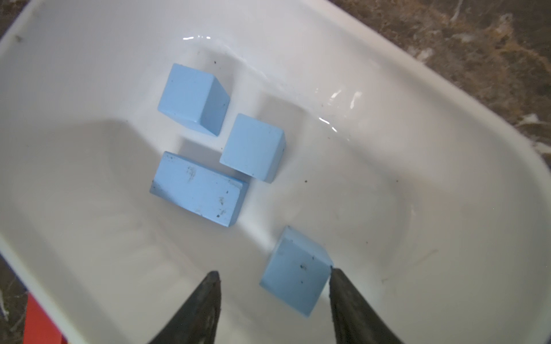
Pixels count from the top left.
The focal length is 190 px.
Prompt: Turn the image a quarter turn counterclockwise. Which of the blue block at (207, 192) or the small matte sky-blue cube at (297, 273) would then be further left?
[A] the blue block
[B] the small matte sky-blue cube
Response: A

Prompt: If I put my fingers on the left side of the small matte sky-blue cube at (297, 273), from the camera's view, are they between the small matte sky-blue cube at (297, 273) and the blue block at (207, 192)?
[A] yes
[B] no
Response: A

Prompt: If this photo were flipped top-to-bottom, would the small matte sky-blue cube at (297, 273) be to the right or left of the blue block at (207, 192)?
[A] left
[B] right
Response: B

